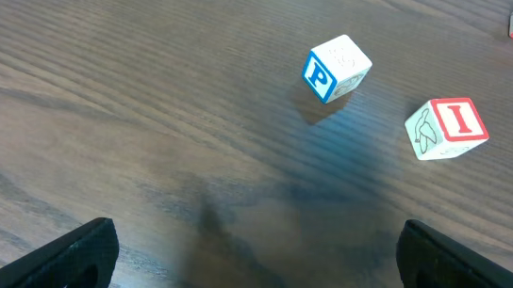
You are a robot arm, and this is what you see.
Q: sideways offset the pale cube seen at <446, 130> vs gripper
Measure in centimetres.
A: It comes to 11.4 centimetres right.
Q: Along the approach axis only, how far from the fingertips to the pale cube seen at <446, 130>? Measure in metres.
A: The pale cube seen at <446, 130>: 0.090 metres.
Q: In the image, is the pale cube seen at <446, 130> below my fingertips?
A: No.
